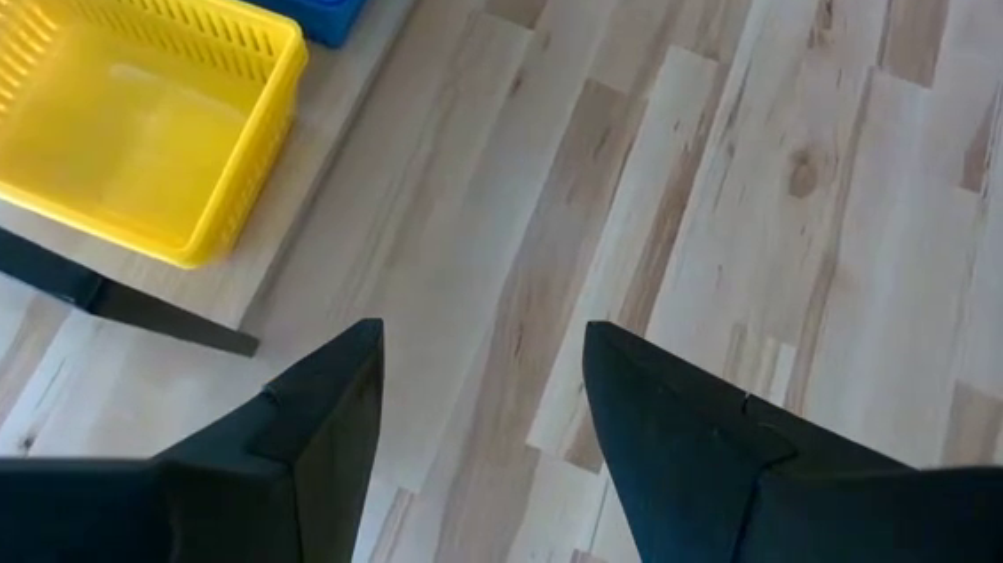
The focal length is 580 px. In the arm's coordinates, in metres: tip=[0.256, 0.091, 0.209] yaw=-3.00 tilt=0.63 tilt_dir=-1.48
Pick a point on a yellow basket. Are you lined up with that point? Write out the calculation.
Yellow basket: at (86, 121)
Where the gripper would land if lowered vertically: (446, 394)
Error right in the picture ≈ -0.197 m
Error up in the picture ≈ 0.140 m
Picture right, in the arm's axes = (cos(yaw), sin(yaw)) = (cos(-3.00), sin(-3.00)) = (-0.990, -0.141)
Picture up, in the arm's axes = (-sin(yaw), cos(yaw)) = (0.141, -0.990)
Move = error right × picture right + error up × picture up = -0.197 × (-0.990, -0.141) + 0.140 × (0.141, -0.990) = (0.215, -0.111) m
New position = tip + move = (0.256, 0.091) + (0.215, -0.111) = (0.471, -0.020) m
Distance to move = √(0.215² + (-0.111)²) = 0.242 m
Lined up (within 0.02 m)? 0.242 ≥ 0.02, so no
